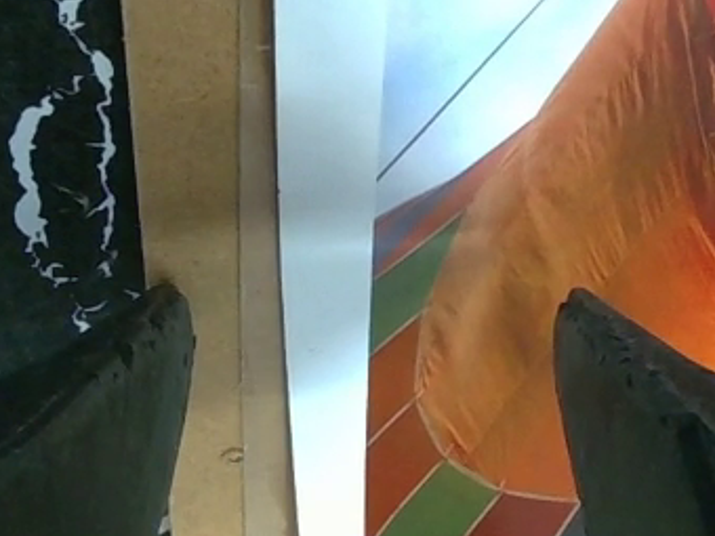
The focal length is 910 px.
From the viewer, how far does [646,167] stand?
0.162 meters

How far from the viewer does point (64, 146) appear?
0.420 feet

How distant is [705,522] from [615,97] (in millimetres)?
85

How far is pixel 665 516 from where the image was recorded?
9.2 centimetres

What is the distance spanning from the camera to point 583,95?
0.145 m

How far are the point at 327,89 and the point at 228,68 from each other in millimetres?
15

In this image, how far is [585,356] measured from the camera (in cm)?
12.6

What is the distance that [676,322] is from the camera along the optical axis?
19.9cm

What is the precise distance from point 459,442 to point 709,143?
3.38 inches

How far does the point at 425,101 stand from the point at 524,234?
3.9cm

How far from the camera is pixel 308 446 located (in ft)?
0.620

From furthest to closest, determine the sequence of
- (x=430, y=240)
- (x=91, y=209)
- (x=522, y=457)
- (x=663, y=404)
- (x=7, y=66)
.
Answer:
(x=522, y=457), (x=430, y=240), (x=91, y=209), (x=7, y=66), (x=663, y=404)

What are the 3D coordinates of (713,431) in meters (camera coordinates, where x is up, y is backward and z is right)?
(-0.015, -0.085, 0.033)

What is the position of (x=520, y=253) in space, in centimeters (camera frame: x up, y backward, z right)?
(0.3, -16.7, 3.0)

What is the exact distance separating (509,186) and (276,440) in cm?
7.1

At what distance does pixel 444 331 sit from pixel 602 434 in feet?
0.200

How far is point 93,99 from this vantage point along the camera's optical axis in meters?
0.124

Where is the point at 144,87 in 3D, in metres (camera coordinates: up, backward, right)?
(0.025, -0.123, -0.029)

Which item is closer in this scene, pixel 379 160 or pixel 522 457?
pixel 379 160

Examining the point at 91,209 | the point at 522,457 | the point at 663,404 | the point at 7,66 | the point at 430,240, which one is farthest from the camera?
the point at 522,457

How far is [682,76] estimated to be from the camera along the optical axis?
14.9 cm

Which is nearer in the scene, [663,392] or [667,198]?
[663,392]

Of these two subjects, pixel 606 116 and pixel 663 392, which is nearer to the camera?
pixel 663 392
